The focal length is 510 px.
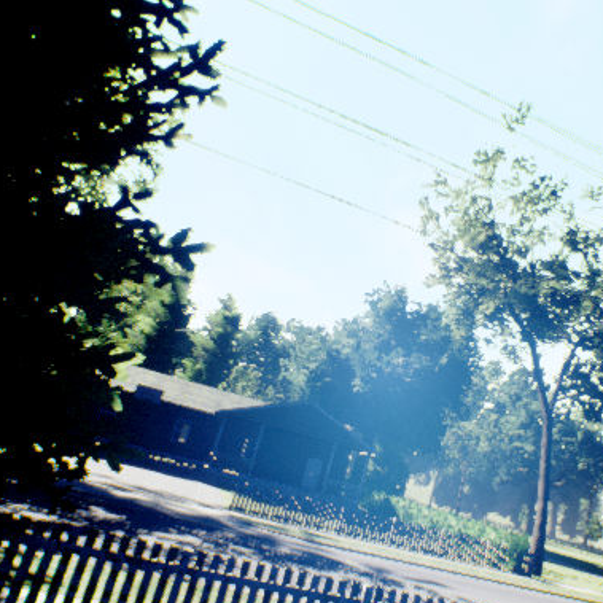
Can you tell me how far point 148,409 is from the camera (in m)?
37.5

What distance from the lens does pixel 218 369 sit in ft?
253

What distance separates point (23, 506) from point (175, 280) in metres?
10.2

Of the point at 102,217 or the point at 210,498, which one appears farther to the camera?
the point at 210,498

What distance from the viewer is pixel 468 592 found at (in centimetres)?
1534

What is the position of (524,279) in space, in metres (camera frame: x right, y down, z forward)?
(12.00, -1.14, 26.01)

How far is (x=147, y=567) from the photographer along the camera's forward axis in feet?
21.3

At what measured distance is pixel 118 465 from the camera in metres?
5.62

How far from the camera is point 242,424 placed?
1507 inches

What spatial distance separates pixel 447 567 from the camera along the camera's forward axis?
763 inches

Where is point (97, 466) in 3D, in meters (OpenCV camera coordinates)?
(-10.19, 8.59, 27.28)

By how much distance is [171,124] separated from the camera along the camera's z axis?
30.0 m

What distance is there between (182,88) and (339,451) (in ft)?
115

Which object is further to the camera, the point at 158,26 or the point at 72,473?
the point at 158,26

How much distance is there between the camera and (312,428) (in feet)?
112

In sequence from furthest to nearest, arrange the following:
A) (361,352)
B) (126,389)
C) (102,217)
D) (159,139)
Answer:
(361,352), (126,389), (159,139), (102,217)

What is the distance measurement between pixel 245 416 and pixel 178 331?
43823 millimetres

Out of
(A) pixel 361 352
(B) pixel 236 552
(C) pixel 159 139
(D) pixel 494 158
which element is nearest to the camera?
(C) pixel 159 139

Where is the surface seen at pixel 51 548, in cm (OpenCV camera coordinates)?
(-293, 298, 640)

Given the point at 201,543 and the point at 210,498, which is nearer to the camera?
the point at 201,543

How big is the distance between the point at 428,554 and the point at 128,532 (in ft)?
48.2

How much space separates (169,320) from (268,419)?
40581mm

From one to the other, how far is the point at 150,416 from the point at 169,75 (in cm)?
3340
